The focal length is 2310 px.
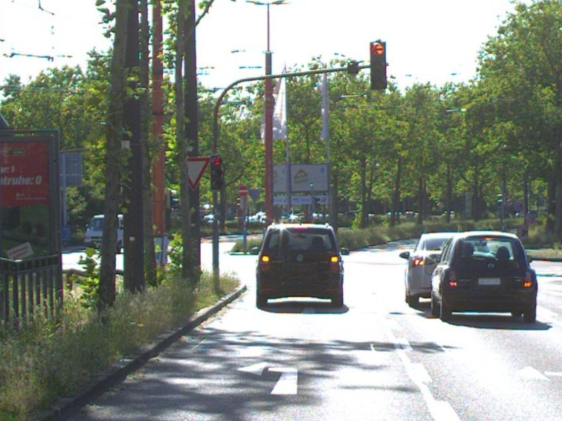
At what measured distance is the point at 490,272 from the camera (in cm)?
3875

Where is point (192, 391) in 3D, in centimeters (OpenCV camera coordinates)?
(-83, 167, 2148)

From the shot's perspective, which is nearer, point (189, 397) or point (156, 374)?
point (189, 397)

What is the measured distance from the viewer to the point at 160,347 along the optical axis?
1027 inches

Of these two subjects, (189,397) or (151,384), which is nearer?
(189,397)

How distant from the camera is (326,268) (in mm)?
44811

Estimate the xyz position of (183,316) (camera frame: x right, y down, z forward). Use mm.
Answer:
(-1286, 1395, 30520)

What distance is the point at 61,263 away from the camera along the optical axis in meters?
29.5

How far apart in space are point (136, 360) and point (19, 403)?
693 cm

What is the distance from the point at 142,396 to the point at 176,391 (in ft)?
3.33

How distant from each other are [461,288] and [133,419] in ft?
71.1

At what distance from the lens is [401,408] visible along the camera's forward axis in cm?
1959

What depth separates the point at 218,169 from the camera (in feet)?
169

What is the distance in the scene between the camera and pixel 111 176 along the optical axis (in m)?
30.5

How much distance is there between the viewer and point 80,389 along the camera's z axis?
18808mm

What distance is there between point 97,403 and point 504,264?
2077cm

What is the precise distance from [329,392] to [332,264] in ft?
76.1

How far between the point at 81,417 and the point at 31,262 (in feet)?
30.5

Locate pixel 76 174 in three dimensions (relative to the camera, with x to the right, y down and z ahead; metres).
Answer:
(-2.79, -0.48, 31.64)

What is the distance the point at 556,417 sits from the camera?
19.1 meters
